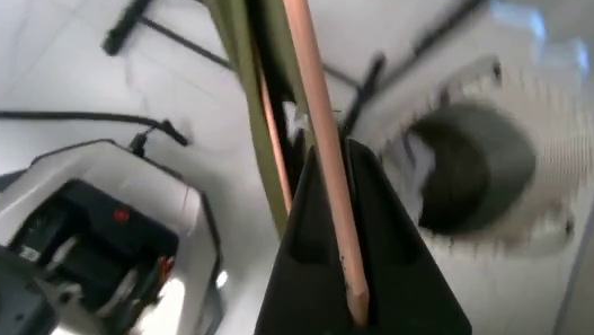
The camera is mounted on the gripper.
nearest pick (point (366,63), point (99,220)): Point (99,220).
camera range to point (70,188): 79.2cm.
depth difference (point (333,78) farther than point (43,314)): 77.0cm.
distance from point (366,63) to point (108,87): 78.0cm.
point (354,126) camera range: 111.3cm.
